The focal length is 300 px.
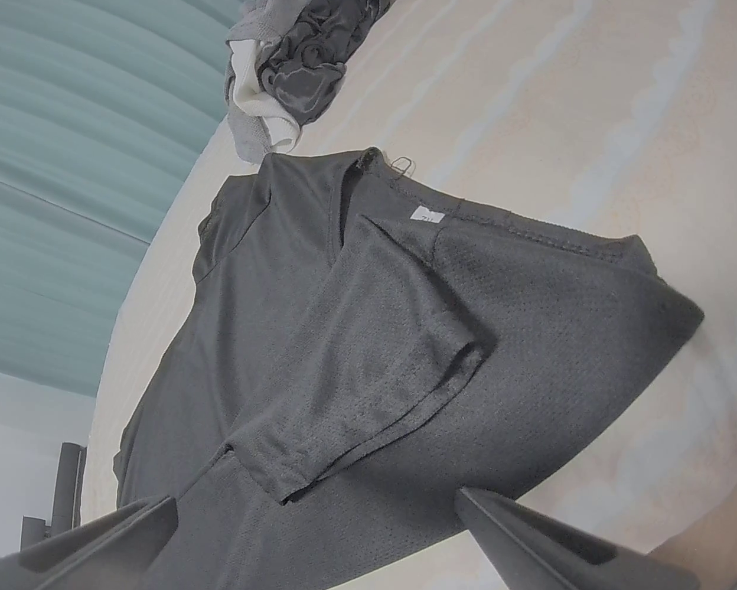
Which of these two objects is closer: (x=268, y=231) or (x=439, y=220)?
(x=439, y=220)

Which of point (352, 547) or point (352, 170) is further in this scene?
point (352, 170)

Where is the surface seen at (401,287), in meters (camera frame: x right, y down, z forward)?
(0.014, -0.003, 0.133)

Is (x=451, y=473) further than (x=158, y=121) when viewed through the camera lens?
No

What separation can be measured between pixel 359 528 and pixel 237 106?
16.13 inches

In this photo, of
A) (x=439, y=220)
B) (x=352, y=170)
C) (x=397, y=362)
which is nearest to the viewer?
(x=397, y=362)

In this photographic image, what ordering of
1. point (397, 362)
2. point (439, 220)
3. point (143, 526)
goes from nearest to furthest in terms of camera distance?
point (143, 526), point (397, 362), point (439, 220)

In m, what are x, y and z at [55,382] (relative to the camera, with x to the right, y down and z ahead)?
(-2.474, 0.617, 1.572)

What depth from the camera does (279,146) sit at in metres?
0.35

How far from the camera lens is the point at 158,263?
753mm

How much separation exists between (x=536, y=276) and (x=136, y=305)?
104.4cm

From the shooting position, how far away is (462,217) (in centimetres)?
14.6

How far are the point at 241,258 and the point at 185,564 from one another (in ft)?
0.94

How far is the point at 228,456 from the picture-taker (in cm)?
17.4

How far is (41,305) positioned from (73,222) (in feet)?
2.22

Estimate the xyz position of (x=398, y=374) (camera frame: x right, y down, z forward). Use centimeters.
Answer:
(1.2, 3.0, 11.4)

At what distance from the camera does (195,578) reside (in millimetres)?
141

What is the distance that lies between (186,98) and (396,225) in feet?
5.34

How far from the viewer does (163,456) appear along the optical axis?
253 millimetres

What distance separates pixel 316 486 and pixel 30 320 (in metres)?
2.48

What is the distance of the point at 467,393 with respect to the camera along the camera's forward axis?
10.3 centimetres

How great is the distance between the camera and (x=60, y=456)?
4.269ft

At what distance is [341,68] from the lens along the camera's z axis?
13.59 inches
